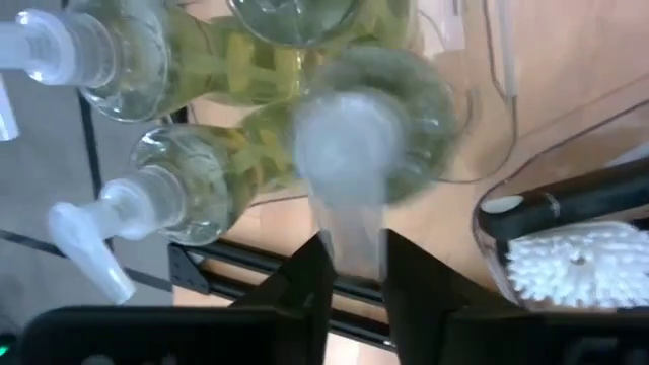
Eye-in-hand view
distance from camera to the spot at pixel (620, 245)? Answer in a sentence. The distance between the lens and the spot at pixel (620, 245) is 198 mm.
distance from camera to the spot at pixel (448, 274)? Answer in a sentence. The distance between the lens and the spot at pixel (448, 274) is 72 mm.
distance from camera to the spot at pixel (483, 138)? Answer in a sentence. The distance between the lens and the spot at pixel (483, 138) is 299 mm.
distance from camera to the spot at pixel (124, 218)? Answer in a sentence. The distance between the lens and the spot at pixel (124, 218) is 106 mm.
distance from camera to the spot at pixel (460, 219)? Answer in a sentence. The distance between the lens and the spot at pixel (460, 219) is 327 mm.
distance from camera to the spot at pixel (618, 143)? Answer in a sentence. The distance between the lens and the spot at pixel (618, 143) is 269 mm.
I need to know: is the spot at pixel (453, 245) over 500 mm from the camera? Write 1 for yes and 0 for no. 0
